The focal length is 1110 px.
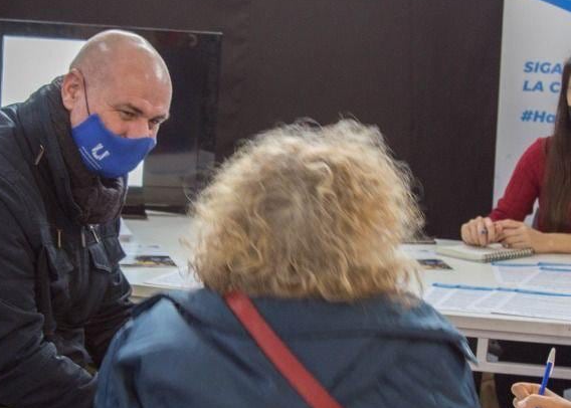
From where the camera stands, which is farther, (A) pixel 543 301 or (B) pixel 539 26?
(B) pixel 539 26

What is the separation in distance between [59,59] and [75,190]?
4.48 feet

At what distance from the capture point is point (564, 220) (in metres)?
3.52

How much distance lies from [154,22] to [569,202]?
70.3 inches

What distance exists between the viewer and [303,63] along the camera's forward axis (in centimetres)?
441

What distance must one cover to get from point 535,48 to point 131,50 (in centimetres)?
226

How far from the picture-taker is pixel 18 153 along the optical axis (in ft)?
6.93

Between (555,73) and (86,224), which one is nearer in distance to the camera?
(86,224)

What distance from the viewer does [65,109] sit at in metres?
2.20

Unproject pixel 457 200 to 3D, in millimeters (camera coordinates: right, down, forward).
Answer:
(682, -14, 4447)

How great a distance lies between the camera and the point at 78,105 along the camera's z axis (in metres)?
2.20

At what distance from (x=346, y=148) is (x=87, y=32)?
2130 millimetres

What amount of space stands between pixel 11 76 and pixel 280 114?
51.8 inches

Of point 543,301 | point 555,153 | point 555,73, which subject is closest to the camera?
point 543,301

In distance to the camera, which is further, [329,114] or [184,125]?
[329,114]

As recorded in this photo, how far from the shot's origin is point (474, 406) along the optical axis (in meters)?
1.43

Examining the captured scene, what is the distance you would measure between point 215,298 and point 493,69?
3.18 m

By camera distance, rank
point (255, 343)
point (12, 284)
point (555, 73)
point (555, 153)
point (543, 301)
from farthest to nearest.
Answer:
point (555, 73)
point (555, 153)
point (543, 301)
point (12, 284)
point (255, 343)

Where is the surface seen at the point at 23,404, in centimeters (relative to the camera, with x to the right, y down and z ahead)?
(-49, 37, 206)

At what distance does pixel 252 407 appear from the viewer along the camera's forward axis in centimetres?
132

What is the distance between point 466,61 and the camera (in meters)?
4.36

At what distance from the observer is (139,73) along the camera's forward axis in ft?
7.31

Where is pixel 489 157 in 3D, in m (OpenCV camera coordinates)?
(0.80, -0.18, 4.42)
